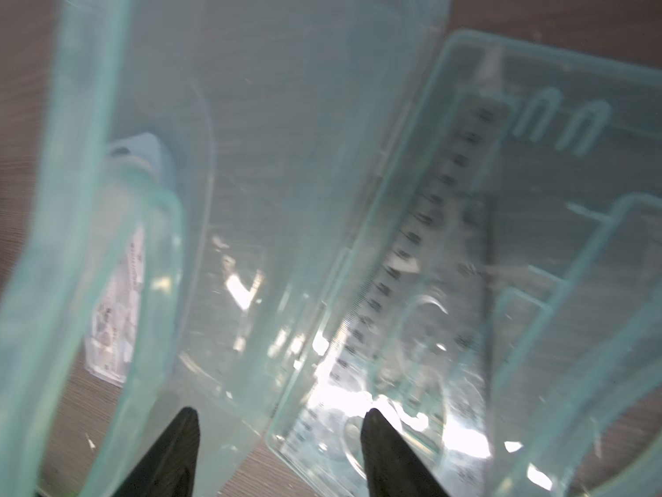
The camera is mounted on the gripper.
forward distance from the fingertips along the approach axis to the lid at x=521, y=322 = 2.1 in
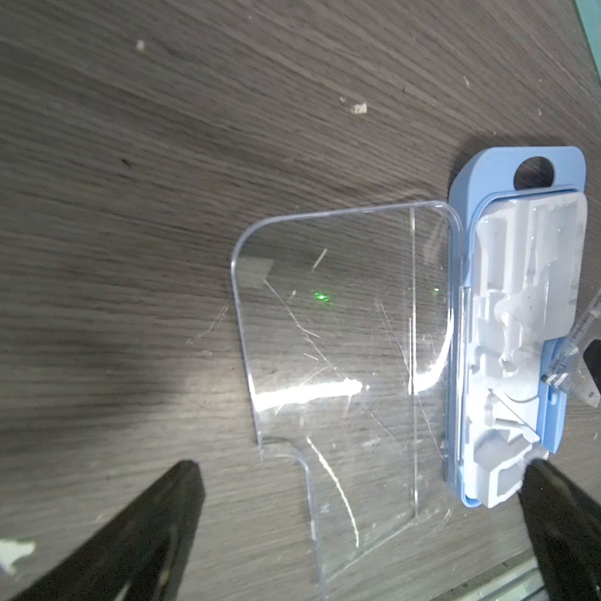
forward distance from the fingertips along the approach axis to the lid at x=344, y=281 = 2.6 in
